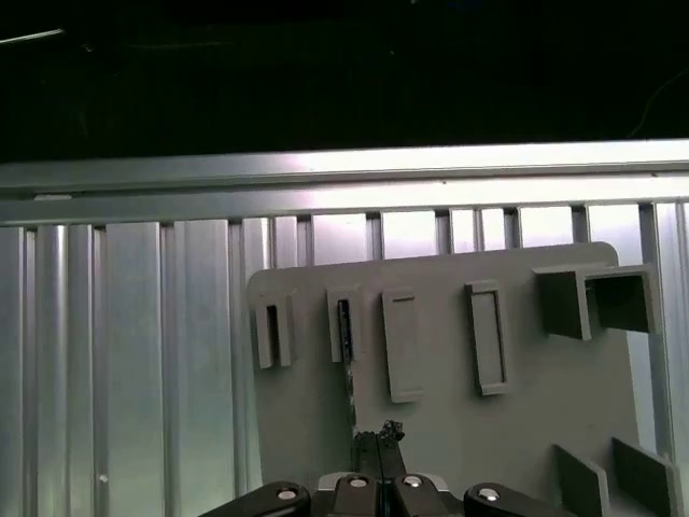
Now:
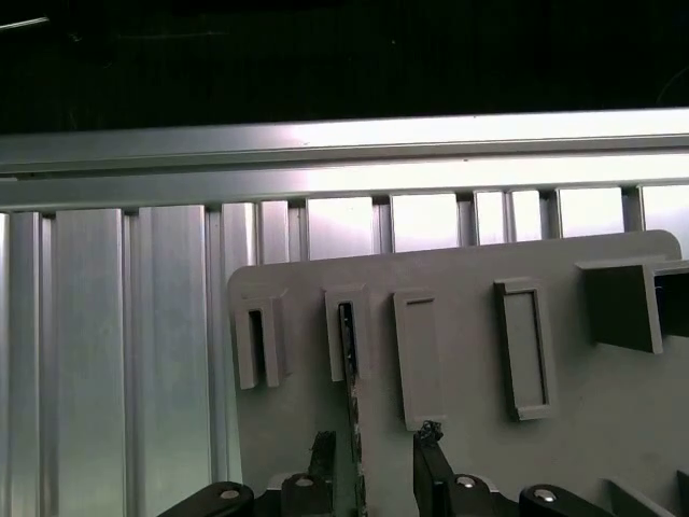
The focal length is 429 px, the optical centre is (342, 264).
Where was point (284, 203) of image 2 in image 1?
[294, 218]
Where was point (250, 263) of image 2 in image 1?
[265, 267]
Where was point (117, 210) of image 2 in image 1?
[156, 223]
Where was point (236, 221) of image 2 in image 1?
[254, 232]
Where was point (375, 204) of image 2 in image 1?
[368, 219]
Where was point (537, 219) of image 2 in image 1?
[502, 232]
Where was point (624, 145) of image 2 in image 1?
[574, 171]
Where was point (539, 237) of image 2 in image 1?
[503, 247]
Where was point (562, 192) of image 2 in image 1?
[522, 209]
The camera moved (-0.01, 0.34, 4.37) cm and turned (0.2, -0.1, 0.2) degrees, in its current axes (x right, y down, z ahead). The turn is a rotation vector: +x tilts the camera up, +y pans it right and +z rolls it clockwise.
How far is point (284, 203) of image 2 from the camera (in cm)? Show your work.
In image 1: (294, 218)
Lens distortion: small
Corrected for the turn = (294, 218) rotated by (-0.2, 0.1, -0.2) degrees = (295, 220)
Parallax in y = 220 - 203 = 17 px
Pixels from centre = 220 - 264 = -44 px
Depth = (focal length · move down - pixels from centre · move ahead) / parallax = (429 · 0.34 - (-44) · 4.37) / 17 = (145.86 - (-192.28)) / 17 = 338.14 / 17 = 19.9 cm
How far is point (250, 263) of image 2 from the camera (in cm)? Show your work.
In image 1: (265, 267)
Lens distortion: small
Corrected for the turn = (265, 267) rotated by (-0.2, 0.1, -0.2) degrees = (266, 269)
Parallax in x = 266 - 250 = 16 px
Pixels from centre = 266 - 342 = -76 px
Depth = (focal length · move right - pixels from centre · move ahead) / parallax = (429 · (-0.01) - (-76) · 4.37) / 16 = (-4.29 - (-332.12)) / 16 = 327.83 / 16 = 20.5 cm
